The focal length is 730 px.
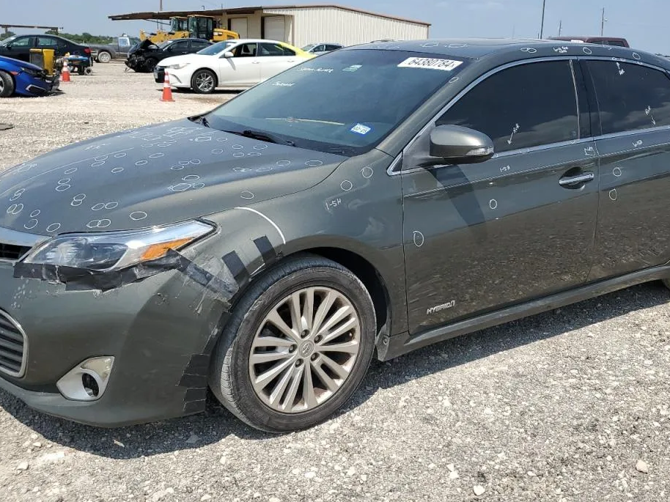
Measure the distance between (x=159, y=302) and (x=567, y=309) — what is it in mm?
2950

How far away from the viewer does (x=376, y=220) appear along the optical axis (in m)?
3.19

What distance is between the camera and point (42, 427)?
3.23m

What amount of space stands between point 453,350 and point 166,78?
16.9 meters

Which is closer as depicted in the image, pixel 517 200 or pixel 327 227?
pixel 327 227

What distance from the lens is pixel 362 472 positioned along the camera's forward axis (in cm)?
297

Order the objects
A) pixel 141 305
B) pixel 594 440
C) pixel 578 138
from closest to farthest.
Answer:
1. pixel 141 305
2. pixel 594 440
3. pixel 578 138

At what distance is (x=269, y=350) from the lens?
3.06m

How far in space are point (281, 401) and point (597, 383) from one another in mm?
1698

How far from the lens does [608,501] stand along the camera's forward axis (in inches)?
110

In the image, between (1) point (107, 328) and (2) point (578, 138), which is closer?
(1) point (107, 328)

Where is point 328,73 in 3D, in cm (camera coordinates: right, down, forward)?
(-3, -104, 425)

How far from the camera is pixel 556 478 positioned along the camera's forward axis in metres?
2.93

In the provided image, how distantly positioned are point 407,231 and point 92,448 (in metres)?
1.62

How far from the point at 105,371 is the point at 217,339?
1.38ft

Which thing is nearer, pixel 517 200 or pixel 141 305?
pixel 141 305

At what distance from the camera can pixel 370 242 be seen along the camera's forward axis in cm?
318

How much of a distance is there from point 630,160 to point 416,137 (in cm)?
151

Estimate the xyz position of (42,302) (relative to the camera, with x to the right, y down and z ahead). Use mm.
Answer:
(-1065, 186, 2740)

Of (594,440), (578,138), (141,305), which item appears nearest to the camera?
(141,305)

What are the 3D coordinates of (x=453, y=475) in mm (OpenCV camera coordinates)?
(481, 910, 2943)

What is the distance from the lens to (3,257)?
116 inches

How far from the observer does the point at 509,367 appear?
387 centimetres
